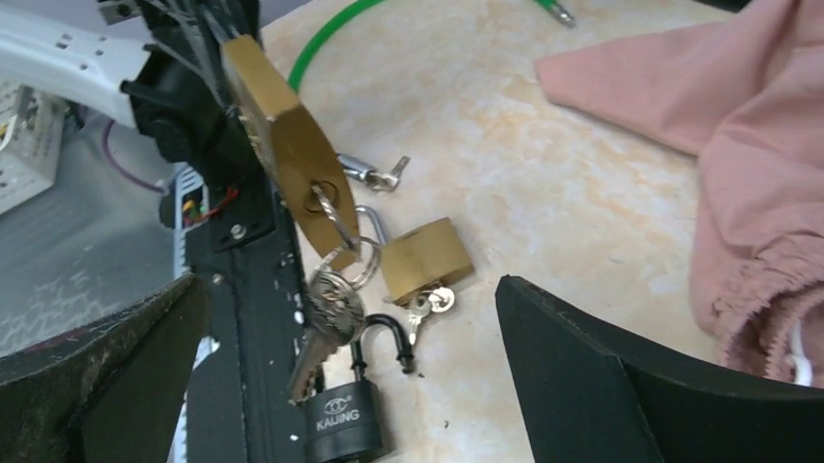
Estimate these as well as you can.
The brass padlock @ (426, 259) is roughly 6.4 cm across.
